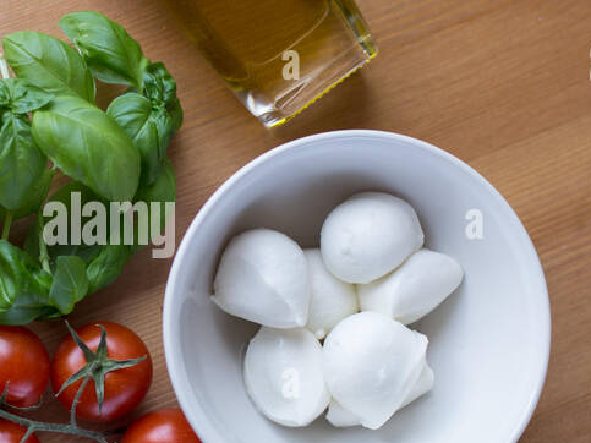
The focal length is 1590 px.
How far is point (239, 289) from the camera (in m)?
0.549
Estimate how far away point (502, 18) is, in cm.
61.3
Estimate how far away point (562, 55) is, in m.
0.614
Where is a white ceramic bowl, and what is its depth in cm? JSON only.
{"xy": [457, 331], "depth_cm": 55.9}
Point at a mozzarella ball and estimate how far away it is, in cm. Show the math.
Pixel: (372, 365)
Opposite edges: (367, 427), (379, 312)
Size in the image = sqrt((379 - 367)**2 + (427 - 312)**2) = 116 px
Real size ~ 4.0 cm
Distance = focal length * real size / size in the image = 1590 * 4.0 / 116 = 54.8 cm
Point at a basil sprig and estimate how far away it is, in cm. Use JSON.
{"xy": [42, 154], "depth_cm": 55.4}
